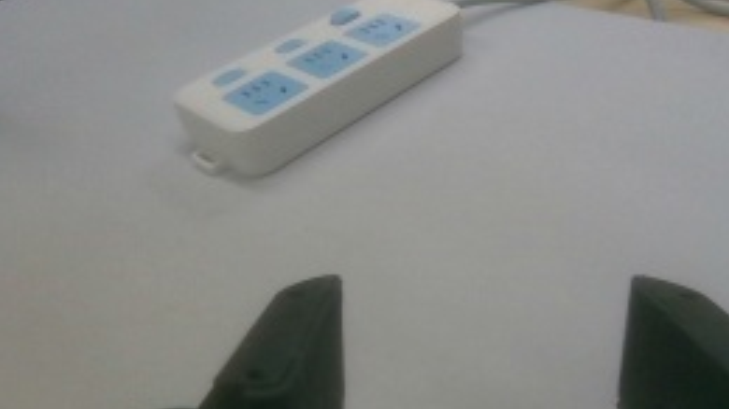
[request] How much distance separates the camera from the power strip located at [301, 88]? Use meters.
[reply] It's 0.311 m away.
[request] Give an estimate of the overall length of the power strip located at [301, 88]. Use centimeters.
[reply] It comes to about 16.9 cm.
